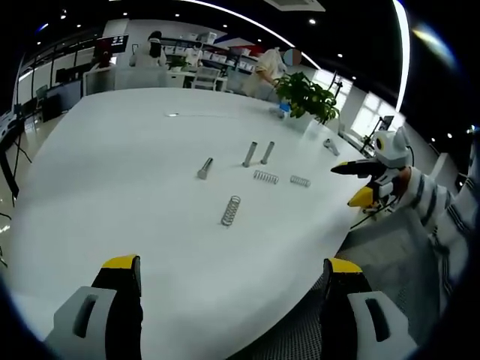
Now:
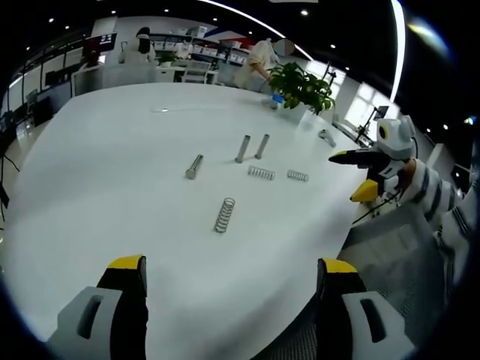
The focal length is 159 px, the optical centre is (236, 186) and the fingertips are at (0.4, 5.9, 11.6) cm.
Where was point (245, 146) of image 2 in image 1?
[252, 152]
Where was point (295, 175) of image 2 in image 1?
[298, 180]
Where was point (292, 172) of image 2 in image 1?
[294, 177]
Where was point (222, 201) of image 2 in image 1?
[229, 199]
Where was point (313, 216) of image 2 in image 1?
[316, 220]
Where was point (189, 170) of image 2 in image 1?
[201, 171]
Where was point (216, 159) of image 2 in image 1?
[224, 163]
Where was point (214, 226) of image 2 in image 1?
[220, 220]
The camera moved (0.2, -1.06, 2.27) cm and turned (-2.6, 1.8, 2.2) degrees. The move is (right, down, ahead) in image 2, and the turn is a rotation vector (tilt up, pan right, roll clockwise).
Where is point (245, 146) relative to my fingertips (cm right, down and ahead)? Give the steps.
Match in image 1: (252, 152)
Lens distortion: small
Without the rotation = (252, 152) rotated by (2.6, -1.8, -2.2) degrees = (246, 144)
Disparity in y = 144 - 146 = -2 px, too small to triangulate
Estimated depth: about 29.5 cm
Right of the camera: about 1.8 cm
Down from the camera: about -7.6 cm
Offset = (right, down, depth) - fingertips = (1.8, -7.6, 29.5) - (0.4, 5.9, 11.6) = (1.4, -13.5, 17.9) cm
If I closed now, would that point be between the fingertips? no
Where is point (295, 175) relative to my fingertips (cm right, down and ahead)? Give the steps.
Match in image 1: (298, 180)
Lens distortion: small
Without the rotation = (298, 180) rotated by (2.6, -1.8, -2.2) degrees = (292, 171)
Disparity in y = 171 - 175 = -4 px, too small to triangulate
Estimated depth: about 33.6 cm
Right of the camera: about 13.3 cm
Down from the camera: about -2.5 cm
Offset = (right, down, depth) - fingertips = (13.3, -2.5, 33.6) - (0.4, 5.9, 11.6) = (12.9, -8.4, 22.0) cm
If I closed now, would that point be between the fingertips? no
